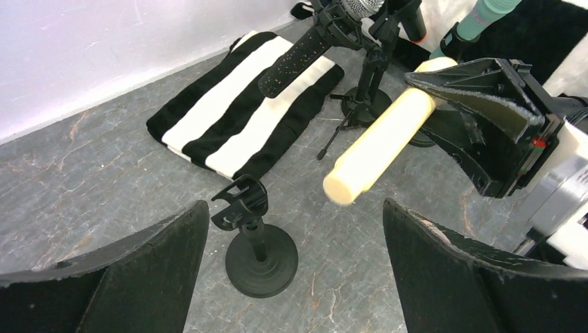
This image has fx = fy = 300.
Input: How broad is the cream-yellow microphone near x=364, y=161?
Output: ~0.031 m.
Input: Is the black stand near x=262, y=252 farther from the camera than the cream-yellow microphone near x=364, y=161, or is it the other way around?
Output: The black stand.
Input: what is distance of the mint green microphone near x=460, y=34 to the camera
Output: ~0.457 m.
